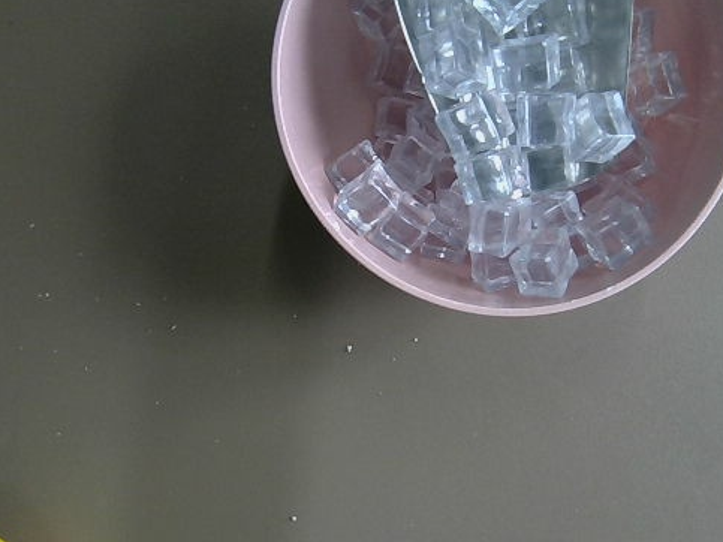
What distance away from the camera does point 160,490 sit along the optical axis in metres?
0.39

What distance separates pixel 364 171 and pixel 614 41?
123mm

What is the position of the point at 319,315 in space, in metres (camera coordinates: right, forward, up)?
(-0.023, 0.386, -0.025)

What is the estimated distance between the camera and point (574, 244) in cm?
30.7

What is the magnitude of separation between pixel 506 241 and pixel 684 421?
0.542 ft

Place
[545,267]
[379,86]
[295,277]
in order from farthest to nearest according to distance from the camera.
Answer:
[295,277]
[379,86]
[545,267]

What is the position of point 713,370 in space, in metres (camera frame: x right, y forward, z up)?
(0.195, 0.376, -0.055)

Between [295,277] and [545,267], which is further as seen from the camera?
[295,277]

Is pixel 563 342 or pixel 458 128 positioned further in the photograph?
pixel 563 342

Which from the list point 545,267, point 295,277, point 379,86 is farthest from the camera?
point 295,277

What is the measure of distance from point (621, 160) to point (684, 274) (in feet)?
0.28

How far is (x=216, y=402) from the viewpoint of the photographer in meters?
0.39

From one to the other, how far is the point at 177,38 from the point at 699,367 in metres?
0.34

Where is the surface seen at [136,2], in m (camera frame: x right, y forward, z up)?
(-0.125, 0.396, 0.150)

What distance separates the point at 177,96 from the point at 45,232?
0.348 feet

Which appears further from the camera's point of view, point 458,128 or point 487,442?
point 487,442

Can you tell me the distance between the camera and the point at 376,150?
13.91 inches

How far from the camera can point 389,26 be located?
1.096 ft

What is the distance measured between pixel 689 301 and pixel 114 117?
0.34m

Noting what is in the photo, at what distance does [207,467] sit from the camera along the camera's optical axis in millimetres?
386

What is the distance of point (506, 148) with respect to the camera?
11.76 inches

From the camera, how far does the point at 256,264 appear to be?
38.8cm

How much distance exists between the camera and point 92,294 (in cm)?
39.2
